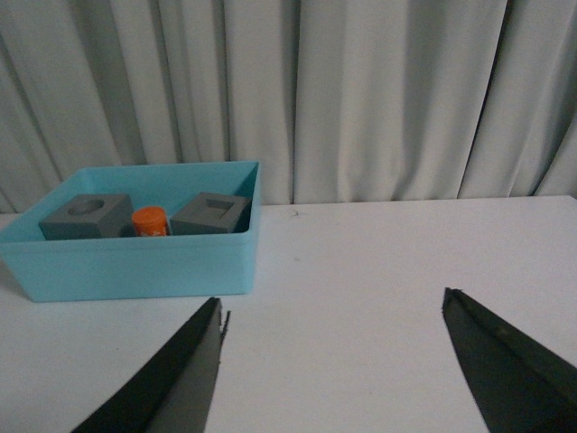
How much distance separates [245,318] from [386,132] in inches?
15.71

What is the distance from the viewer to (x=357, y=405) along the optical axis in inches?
13.65

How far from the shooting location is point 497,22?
0.515 m

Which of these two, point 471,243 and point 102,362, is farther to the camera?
point 471,243

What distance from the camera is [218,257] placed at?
44.3 centimetres

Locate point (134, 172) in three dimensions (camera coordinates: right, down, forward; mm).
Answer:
(-269, -77, 628)

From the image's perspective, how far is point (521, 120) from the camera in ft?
1.974

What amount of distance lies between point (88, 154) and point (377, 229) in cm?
52.5

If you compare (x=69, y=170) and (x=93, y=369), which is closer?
(x=93, y=369)

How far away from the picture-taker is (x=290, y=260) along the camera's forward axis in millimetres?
550

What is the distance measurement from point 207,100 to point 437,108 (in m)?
0.378

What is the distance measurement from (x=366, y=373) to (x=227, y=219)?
0.854ft

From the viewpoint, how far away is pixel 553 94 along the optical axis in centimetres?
59.0

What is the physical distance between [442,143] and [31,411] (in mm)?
681

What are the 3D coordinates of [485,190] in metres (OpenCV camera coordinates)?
(0.383, -0.051, 0.695)

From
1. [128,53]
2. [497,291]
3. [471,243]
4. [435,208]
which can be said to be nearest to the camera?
[497,291]

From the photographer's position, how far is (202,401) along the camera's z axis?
83 millimetres

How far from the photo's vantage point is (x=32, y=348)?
414 millimetres

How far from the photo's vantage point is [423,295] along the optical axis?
1.573 feet

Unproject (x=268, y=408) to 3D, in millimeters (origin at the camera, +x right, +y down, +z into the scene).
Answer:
(-19, 187, 346)

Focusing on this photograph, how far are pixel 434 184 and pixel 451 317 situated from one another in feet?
2.128

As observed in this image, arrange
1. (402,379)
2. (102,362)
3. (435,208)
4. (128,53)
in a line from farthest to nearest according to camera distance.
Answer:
(435,208) > (128,53) > (102,362) > (402,379)

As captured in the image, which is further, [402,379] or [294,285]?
[294,285]
